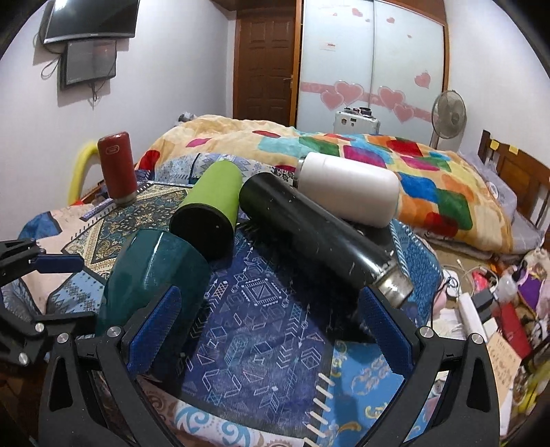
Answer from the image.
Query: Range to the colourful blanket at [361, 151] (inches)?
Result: Approximately 27.4 inches.
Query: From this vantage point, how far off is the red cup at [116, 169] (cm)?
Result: About 26.9 centimetres from the camera.
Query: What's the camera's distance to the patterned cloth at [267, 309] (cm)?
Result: Roughly 16.7 centimetres.
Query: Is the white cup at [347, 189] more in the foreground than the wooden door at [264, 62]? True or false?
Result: True
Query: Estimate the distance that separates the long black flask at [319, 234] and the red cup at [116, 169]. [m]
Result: Just about 0.321 metres.
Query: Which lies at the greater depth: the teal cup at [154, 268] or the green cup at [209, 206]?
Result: The green cup lies farther out.
